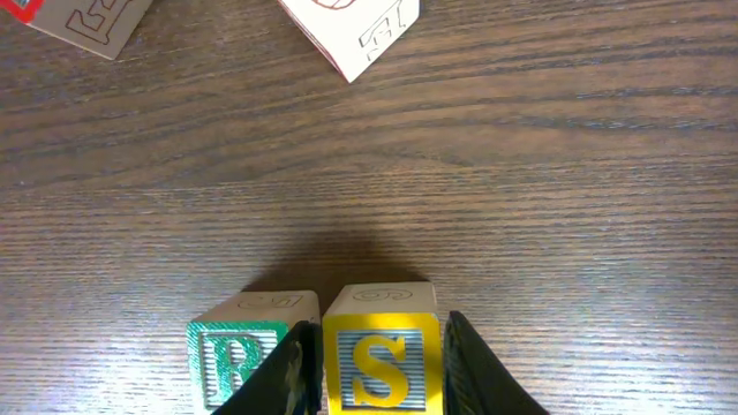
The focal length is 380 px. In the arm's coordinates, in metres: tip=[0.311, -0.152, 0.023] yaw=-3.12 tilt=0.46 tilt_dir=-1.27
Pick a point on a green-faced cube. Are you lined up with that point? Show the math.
Green-faced cube: at (236, 333)
Going straight down, the gripper lands at: (365, 340)
Gap right in the picture ≈ -0.035 m
Gap up in the picture ≈ -0.001 m
Picture right, in the arm's axes = (cos(yaw), sin(yaw)) = (cos(-3.12), sin(-3.12)) = (-1.000, -0.022)
Picture up, in the arm's axes = (-sin(yaw), cos(yaw)) = (0.022, -1.000)
Move = gap right * picture right + gap up * picture up = -0.035 * (-1.000, -0.022) + (-0.001) * (0.022, -1.000) = (0.035, 0.002) m
Goal = tip + move = (0.311, -0.152) + (0.035, 0.002) = (0.346, -0.150) m
Distance to move = sqrt(0.035^2 + 0.002^2) = 0.035 m
Lined up (within 0.02 m)? 0.035 >= 0.02, so no
